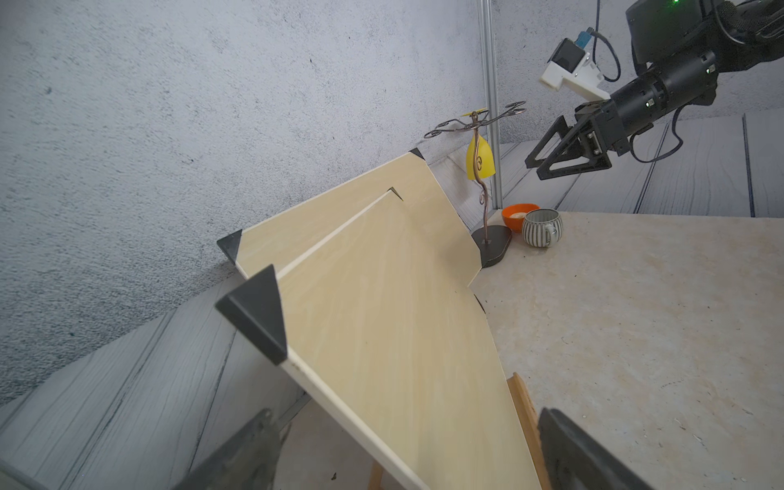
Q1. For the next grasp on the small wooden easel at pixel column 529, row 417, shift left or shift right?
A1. Right

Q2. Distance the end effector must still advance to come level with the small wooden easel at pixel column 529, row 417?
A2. 6.0 inches

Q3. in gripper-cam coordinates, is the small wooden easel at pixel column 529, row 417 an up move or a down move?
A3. Down

